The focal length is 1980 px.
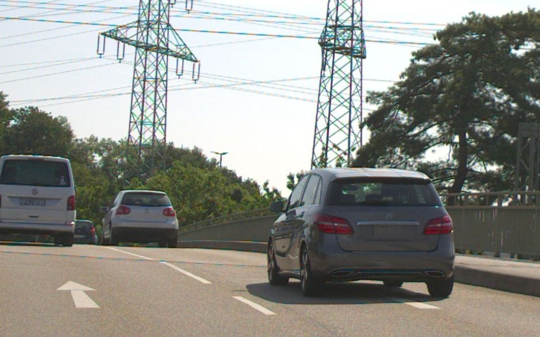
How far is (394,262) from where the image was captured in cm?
2204

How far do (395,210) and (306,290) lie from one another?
3.01 m

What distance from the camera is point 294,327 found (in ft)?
61.1

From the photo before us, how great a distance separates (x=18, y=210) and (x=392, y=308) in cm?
2134

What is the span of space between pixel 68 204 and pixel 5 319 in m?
22.9

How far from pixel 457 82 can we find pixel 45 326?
159ft

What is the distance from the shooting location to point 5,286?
79.3 feet

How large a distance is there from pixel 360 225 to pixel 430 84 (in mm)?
43423

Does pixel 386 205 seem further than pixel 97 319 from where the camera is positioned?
Yes

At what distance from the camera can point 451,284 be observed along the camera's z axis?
22776 millimetres

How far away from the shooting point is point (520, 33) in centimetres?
6552

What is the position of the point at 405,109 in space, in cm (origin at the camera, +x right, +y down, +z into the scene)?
(449, -194, 6567)

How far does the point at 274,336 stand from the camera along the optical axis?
17.6 m

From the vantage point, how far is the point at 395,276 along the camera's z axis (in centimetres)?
2217

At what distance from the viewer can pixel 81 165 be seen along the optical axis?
4216cm

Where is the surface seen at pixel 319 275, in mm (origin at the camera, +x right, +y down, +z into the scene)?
(599, 1285, 23914)

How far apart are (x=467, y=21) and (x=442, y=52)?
132 cm

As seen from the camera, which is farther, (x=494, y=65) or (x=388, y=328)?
(x=494, y=65)

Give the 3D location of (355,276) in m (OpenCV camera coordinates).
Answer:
(0.96, 1.19, 22.10)

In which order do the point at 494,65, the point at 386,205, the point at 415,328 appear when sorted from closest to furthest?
the point at 415,328 → the point at 386,205 → the point at 494,65

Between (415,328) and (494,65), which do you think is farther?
(494,65)

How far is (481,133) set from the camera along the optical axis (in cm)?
6450

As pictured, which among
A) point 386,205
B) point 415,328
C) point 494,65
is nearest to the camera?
point 415,328
